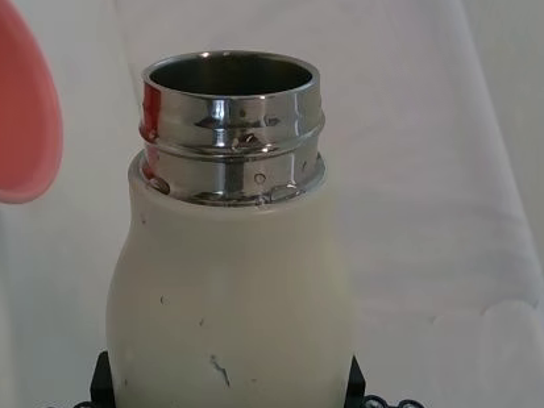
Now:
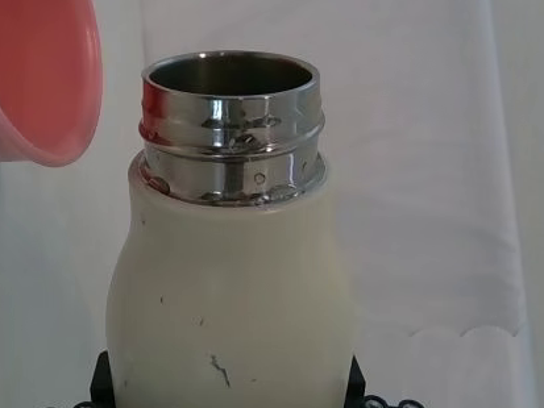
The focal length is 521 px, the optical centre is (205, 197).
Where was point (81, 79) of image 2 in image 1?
[41, 124]
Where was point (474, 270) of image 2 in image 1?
[483, 248]
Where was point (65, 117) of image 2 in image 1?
[30, 160]
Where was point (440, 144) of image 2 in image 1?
[429, 129]
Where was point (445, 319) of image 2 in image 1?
[461, 300]
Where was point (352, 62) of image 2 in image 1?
[331, 64]
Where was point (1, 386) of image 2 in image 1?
out of view
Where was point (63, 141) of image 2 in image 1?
[28, 181]
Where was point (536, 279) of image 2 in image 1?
out of view
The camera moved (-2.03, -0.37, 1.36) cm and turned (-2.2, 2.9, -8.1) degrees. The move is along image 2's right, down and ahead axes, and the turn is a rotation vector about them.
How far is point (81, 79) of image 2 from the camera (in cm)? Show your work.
In image 1: (41, 124)
Lens distortion: small
With the camera's turn undone = (41, 124) rotated by (2.2, -2.9, 8.1) degrees = (24, 77)
Parallax in x = 24 - 81 = -57 px
Pixels from centre = 24 - 205 = -181 px
Depth = (focal length * move right - pixels from centre * move ahead) / parallax = (521 * (-2.03) - (-181) * 1.36) / (-57) = (-1057.63 - (-246.16)) / (-57) = -811.47 / (-57) = 14.2 cm
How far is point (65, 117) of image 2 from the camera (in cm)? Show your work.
In image 1: (30, 160)
Lens distortion: small
With the camera's turn undone = (30, 160) rotated by (2.2, -2.9, 8.1) degrees = (8, 112)
Parallax in x = 8 - 65 = -57 px
Pixels from centre = 8 - 205 = -197 px
Depth = (focal length * move right - pixels from centre * move ahead) / parallax = (521 * (-2.03) - (-197) * 1.36) / (-57) = (-1057.63 - (-267.92)) / (-57) = -789.71 / (-57) = 13.9 cm
